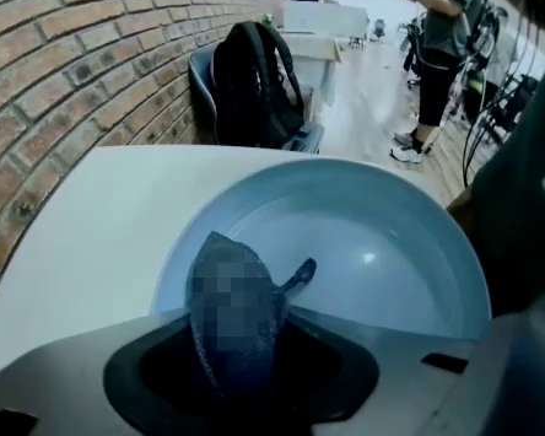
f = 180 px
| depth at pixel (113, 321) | 11.4cm |
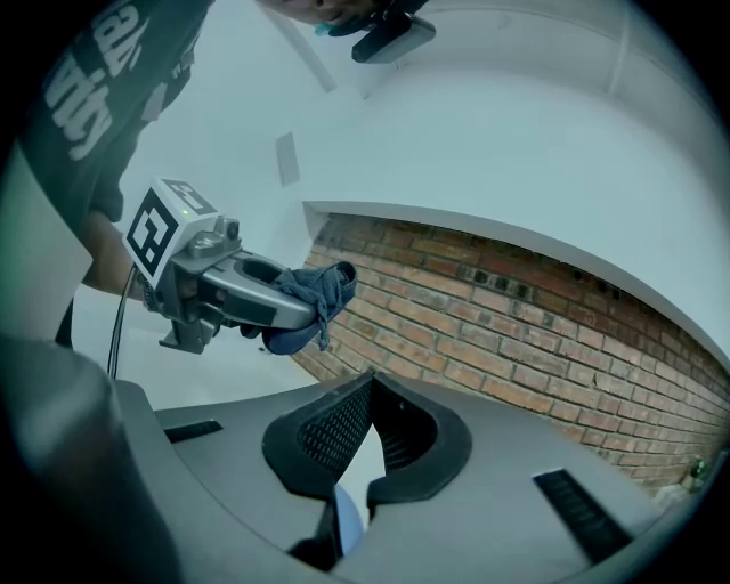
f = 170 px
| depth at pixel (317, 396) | 7.5cm |
